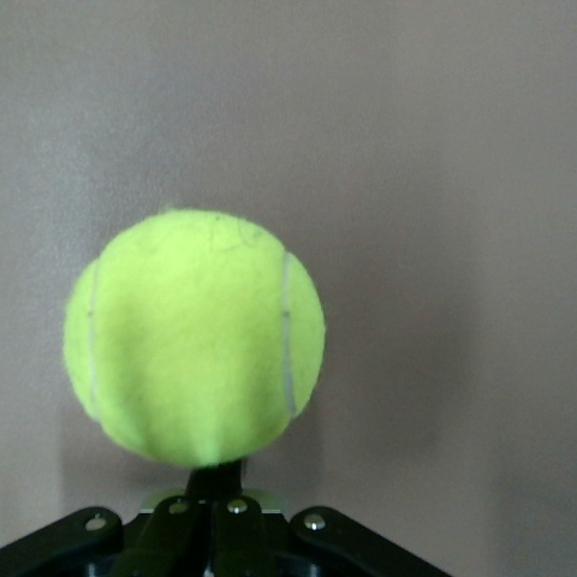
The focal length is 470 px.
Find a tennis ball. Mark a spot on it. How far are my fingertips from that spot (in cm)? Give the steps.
Where the fingertips would meet: pixel (218, 469), depth ≈ 16.4 cm
Tennis ball: pixel (194, 345), depth ≈ 10.6 cm
Forward = object depth − fingertip depth = 10.6 − 16.4 = -5.8 cm
Right of the fingertips ≈ -0.2 cm
Down from the fingertips ≈ -5.0 cm
Straight-line distance = √(forward² + right² + down²) = √((-5.8)² + (-0.2)² + (-5.0)²) = 7.7 cm
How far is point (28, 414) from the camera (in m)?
0.149
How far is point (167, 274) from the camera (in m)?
0.106
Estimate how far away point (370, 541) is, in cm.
10.2
